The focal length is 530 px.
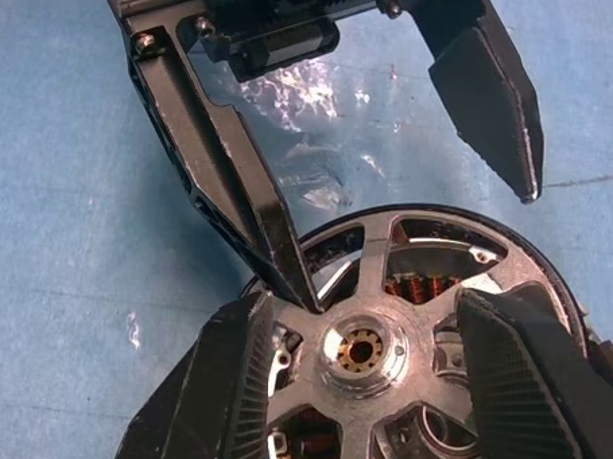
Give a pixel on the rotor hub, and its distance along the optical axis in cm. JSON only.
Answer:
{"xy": [359, 350], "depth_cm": 12.3}

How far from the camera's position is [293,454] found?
123mm

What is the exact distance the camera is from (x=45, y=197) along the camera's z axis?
6.83 inches

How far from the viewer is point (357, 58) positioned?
221 millimetres

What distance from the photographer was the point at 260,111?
203 millimetres

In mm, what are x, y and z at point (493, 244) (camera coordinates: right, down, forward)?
(47, 4, 133)

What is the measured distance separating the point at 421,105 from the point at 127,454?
18.2 cm

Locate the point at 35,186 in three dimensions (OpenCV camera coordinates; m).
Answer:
(-0.089, -0.014, 0.175)

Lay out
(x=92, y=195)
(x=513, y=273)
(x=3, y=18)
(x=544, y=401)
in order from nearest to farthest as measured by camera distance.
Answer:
(x=544, y=401), (x=513, y=273), (x=92, y=195), (x=3, y=18)

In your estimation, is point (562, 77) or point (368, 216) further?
point (562, 77)

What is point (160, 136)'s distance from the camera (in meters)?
0.126

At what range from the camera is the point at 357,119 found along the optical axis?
20.7 cm

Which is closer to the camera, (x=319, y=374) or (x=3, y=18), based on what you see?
(x=319, y=374)

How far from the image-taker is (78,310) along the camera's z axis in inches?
6.24

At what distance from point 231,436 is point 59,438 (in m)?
0.104

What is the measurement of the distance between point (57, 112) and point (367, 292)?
0.132 meters

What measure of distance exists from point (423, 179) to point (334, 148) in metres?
0.035

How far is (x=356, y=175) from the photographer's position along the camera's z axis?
194mm
